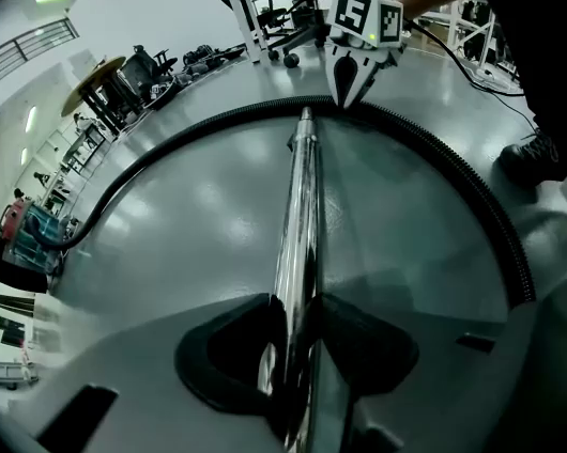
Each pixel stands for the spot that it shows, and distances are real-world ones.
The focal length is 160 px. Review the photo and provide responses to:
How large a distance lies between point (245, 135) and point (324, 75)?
1.332ft

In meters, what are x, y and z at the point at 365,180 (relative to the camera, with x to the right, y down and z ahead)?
(0.116, -0.066, 0.209)

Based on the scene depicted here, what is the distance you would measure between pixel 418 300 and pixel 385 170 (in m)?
0.180

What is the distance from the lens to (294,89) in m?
0.414

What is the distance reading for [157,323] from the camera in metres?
0.209

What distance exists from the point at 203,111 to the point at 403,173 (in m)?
0.722

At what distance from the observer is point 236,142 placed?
34.0cm

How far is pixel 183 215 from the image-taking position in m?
0.290

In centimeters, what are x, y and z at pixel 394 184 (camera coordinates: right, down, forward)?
(15.5, -5.8, 19.4)

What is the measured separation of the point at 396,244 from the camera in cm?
16.4

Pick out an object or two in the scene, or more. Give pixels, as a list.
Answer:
- hose [438,154]
- wand [301,222]

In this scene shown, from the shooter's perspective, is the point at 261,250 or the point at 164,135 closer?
the point at 261,250

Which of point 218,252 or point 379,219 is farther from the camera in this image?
point 218,252

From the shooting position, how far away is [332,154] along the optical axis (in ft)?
0.797

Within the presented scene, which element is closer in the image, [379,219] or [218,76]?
[379,219]

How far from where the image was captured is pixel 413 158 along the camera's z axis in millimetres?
200

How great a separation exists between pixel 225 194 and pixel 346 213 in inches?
8.07

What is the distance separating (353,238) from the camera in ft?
0.596
